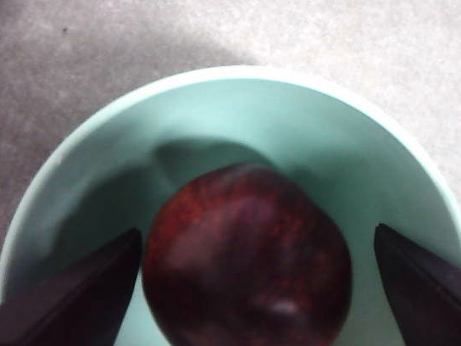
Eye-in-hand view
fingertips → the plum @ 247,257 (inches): 1.1
